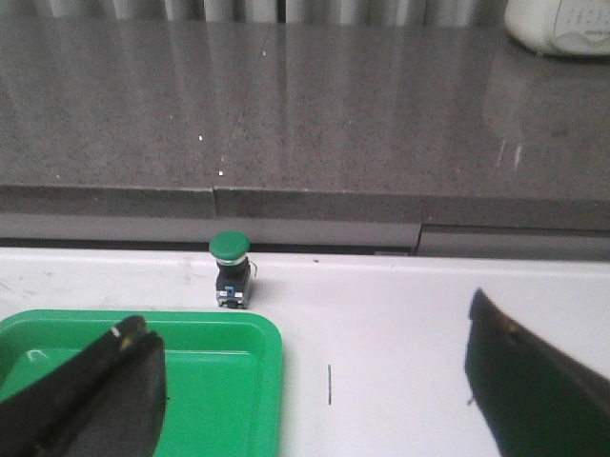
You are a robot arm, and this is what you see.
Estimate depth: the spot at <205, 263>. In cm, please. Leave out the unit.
53.3

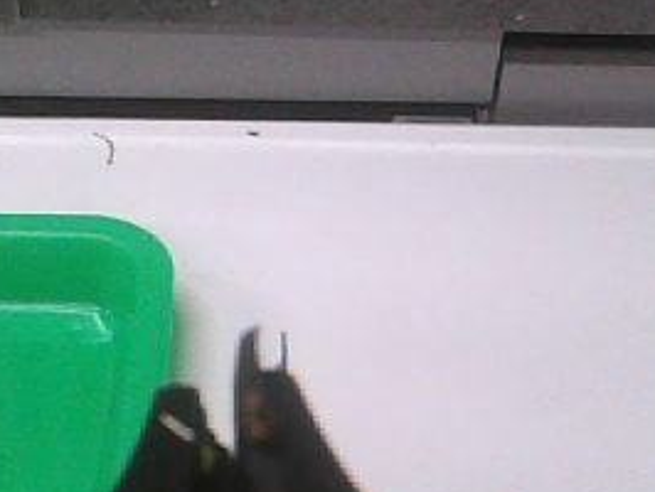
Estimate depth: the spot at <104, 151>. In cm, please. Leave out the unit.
56.2

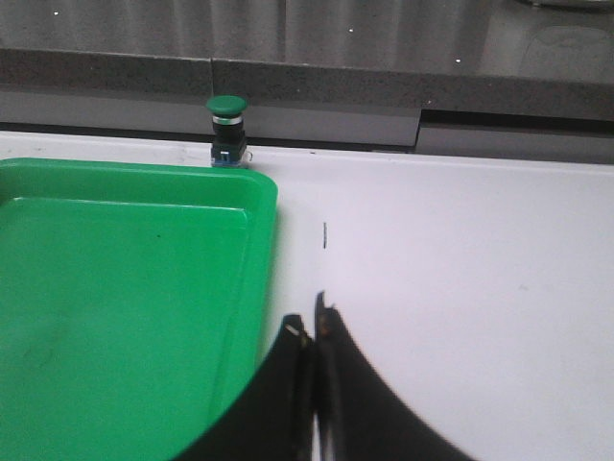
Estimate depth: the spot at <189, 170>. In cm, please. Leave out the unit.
41.8

